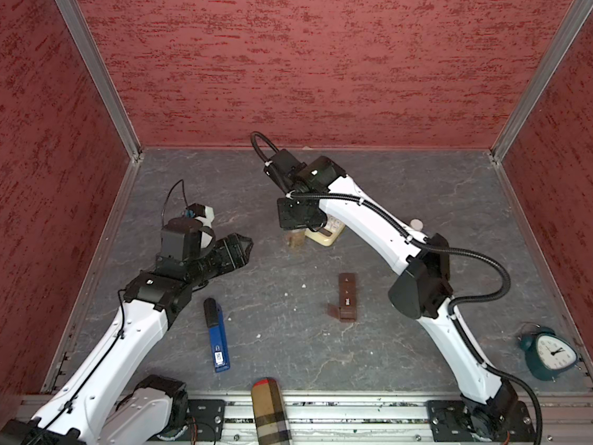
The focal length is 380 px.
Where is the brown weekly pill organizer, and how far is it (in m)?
(346, 310), 0.892 m
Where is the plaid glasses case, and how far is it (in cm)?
(273, 423), 72.5 cm
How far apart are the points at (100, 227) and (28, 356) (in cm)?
38.3
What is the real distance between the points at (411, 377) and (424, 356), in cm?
5.7
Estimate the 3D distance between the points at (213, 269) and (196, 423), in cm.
31.8
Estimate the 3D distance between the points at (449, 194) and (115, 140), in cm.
103.0
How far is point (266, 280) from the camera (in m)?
0.956
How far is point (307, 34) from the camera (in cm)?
95.2
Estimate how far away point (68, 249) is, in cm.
93.2
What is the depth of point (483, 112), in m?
1.155
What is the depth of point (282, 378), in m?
0.815
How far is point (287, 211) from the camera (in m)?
0.820
